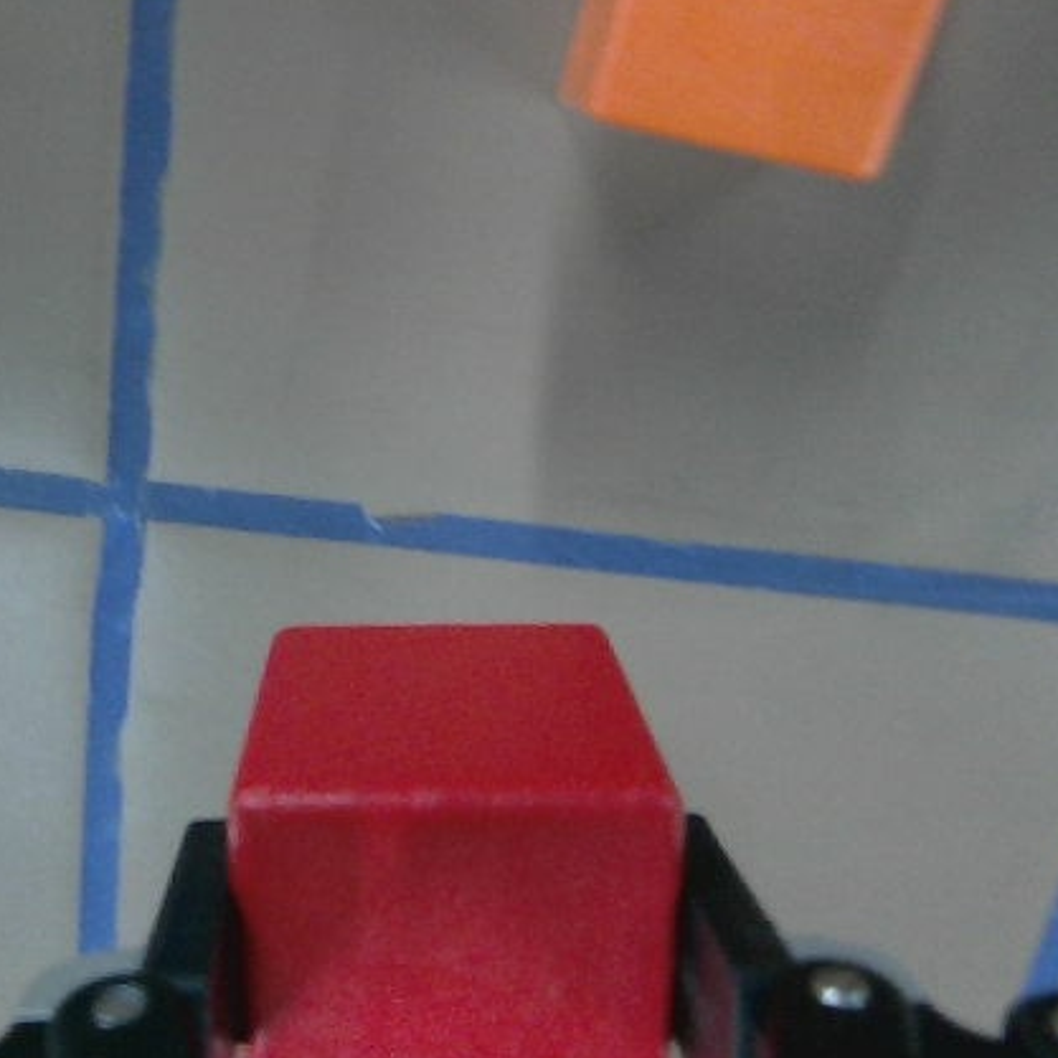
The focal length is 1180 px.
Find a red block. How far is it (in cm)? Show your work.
Pixel: (460, 810)
Endpoints: (232, 846), (681, 846)
Size in pixels = 681 − 232 = 449 px
Real size ≈ 4.8 cm
Distance = focal length × real size ÷ size in pixels = 1180 × 4.8 ÷ 449 = 12.6 cm
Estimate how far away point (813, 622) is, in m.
0.272
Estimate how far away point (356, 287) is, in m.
0.252
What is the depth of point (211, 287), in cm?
25.4
